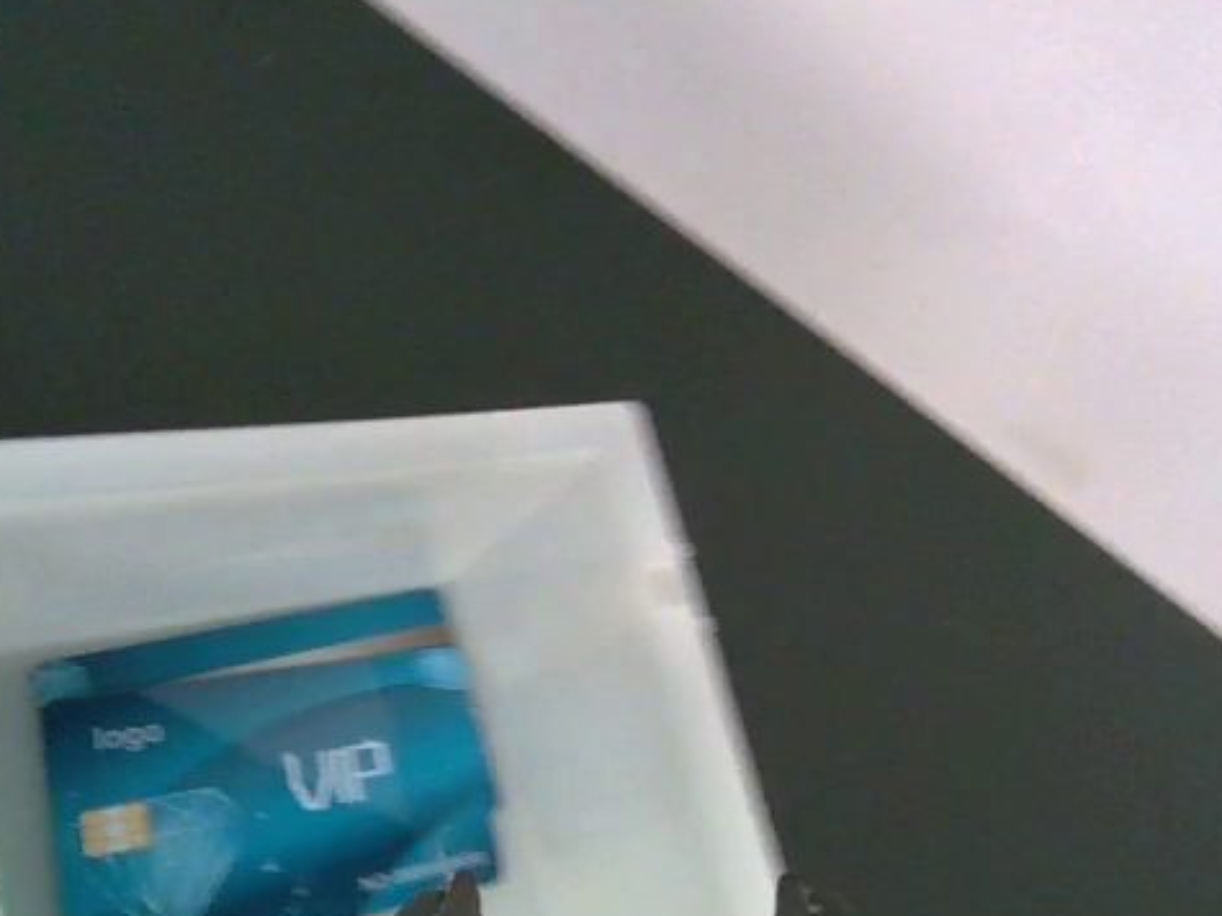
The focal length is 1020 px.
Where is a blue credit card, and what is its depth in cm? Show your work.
Location: (261, 791)
Edge pixels: (52, 828), (481, 744)
Size in the image = sqrt((481 - 52)^2 + (828 - 744)^2) = 437 px
Physical size: about 8.6 cm
Depth = focal length * physical size / size in the image = 1020 * 8.6 / 437 = 20.1 cm
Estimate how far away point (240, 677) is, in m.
0.208
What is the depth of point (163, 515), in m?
0.146
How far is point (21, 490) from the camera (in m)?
0.130
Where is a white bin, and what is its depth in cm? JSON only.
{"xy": [310, 456], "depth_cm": 15.2}
